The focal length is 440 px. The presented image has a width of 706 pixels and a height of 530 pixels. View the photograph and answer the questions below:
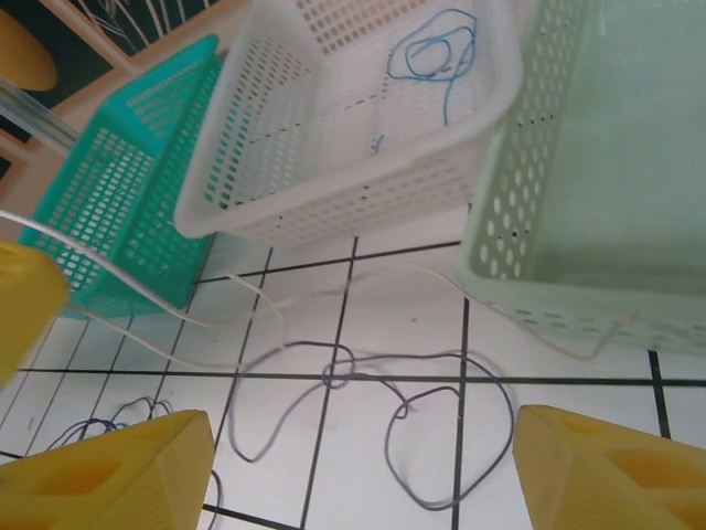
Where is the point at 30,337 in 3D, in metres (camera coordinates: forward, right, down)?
(0.144, -0.107, 0.023)

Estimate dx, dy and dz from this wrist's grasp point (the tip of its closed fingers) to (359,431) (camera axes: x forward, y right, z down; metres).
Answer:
(0.194, 0.002, 0.072)

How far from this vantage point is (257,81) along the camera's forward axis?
447 mm

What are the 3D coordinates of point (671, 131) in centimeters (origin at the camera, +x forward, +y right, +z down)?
(26.8, 19.8, -8.6)

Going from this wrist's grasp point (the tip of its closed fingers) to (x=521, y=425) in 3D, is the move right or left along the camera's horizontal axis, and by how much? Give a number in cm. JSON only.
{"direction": "right", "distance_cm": 3.3}

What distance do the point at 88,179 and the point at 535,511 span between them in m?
0.667

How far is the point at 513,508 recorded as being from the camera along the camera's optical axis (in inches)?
8.70

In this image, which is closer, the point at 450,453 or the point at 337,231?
the point at 450,453

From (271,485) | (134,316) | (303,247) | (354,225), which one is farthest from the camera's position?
(134,316)

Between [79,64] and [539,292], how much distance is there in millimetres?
778

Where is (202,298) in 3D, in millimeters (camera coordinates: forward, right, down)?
(451, -156, 30)

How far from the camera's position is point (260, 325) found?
38.5 centimetres

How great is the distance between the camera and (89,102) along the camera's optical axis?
2.443ft

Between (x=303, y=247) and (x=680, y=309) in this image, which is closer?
(x=680, y=309)

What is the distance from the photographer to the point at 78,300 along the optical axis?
1.195ft

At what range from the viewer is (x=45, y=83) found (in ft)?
2.372

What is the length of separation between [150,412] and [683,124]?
472 millimetres

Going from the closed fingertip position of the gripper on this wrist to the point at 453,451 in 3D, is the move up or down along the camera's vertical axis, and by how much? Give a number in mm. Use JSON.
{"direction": "down", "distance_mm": 70}

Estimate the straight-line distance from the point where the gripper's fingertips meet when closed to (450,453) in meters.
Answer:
0.181

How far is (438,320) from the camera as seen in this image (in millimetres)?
294

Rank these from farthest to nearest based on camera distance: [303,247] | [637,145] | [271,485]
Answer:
[303,247], [271,485], [637,145]

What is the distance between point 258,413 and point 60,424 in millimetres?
296

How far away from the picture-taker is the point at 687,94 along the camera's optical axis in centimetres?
27.4

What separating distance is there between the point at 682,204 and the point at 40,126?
0.953 m

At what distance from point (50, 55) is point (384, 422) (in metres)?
0.757

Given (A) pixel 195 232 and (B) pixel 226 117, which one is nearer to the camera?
(A) pixel 195 232

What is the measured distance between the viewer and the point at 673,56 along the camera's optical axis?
0.956 feet
